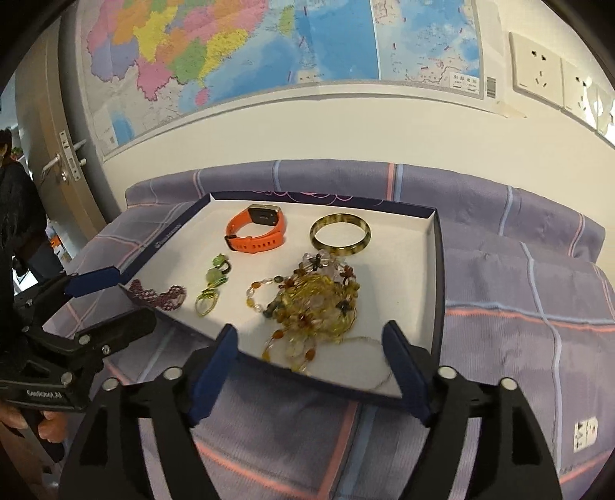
farther from camera (pixel (493, 152) vs pixel (418, 393)): Pixel (493, 152).
extra depth of pixel (190, 275) over pixel (140, 363): 2.8 in.
camera range to pixel (350, 264): 8.3 in.
pixel (331, 437) camera distance: 4.4 in.
estimated depth of pixel (279, 426): 4.7 in.
estimated 3D distance, pixel (190, 275) to pixel (493, 152): 15.6 in.
